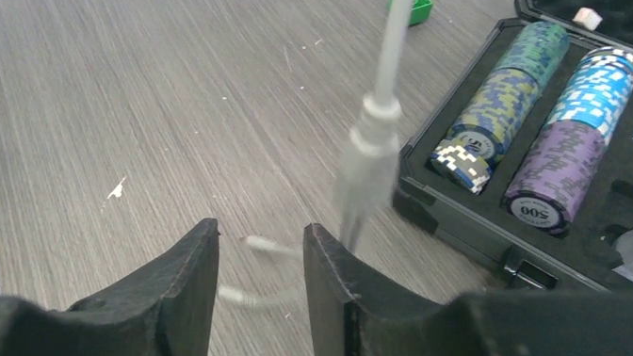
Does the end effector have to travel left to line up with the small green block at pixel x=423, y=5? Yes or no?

no

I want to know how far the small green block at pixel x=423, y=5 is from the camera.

41.8 cm

